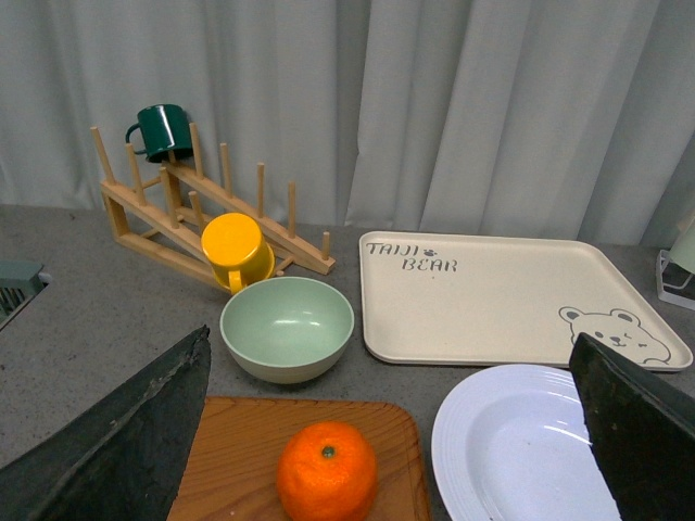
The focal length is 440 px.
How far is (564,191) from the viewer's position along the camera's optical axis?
0.691 meters

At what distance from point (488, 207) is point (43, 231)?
2.337ft

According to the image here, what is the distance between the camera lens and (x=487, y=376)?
431 millimetres

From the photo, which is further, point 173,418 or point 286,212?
point 286,212

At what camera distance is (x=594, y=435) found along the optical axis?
3.55 inches

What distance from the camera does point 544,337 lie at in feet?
1.751

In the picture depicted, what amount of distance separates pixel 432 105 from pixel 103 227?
0.551 metres

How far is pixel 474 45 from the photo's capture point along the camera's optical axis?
56.5cm

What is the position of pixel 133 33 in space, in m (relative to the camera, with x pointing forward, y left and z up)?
(0.596, 0.297, 0.325)

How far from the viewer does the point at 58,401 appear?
0.414 metres

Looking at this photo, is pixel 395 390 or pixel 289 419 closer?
pixel 289 419

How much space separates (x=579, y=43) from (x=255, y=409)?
0.609m

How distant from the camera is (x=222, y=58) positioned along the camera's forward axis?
61.8 cm

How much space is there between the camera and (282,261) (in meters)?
0.620

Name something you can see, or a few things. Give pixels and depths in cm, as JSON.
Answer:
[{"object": "plate", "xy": [519, 456], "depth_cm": 39.2}, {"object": "orange", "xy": [326, 471], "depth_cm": 29.2}]

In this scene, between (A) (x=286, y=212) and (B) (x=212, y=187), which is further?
(A) (x=286, y=212)

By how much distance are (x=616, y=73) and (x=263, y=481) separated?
0.668 metres

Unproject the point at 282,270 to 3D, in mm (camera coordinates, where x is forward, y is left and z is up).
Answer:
(615, 91, -5)
